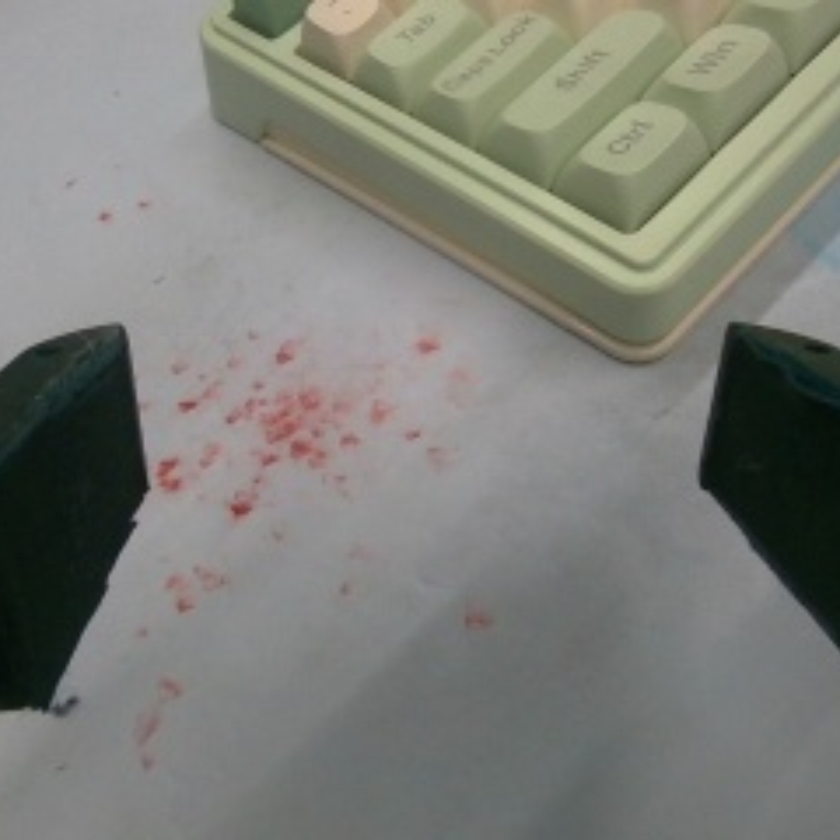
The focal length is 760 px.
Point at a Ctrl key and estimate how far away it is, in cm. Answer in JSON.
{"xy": [645, 152], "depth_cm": 12.9}
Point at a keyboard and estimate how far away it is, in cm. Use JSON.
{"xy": [593, 141], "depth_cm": 13.4}
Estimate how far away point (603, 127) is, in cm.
13.5
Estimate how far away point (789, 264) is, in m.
0.144
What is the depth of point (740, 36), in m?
0.137
